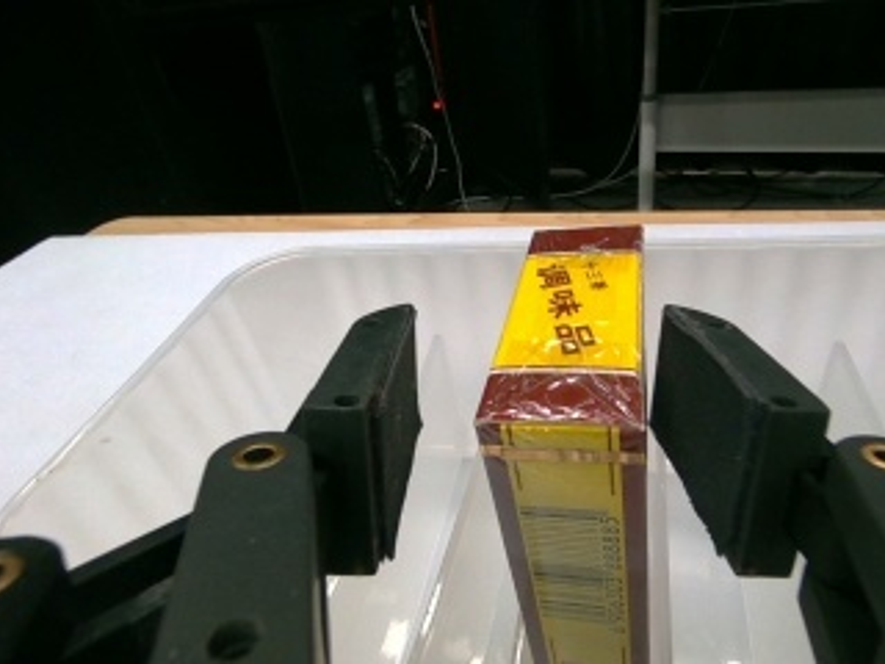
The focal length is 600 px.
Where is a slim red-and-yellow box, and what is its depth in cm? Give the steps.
Location: (562, 408)
Opposite edges: (482, 445), (645, 445)
Apparent span = 645 - 482 = 163 px
True span ≈ 2.4 cm
Distance = focal length * true span / apparent span = 600 * 2.4 / 163 = 8.8 cm
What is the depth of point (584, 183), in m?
1.96
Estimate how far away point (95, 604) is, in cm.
6.2
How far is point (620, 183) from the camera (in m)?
1.89
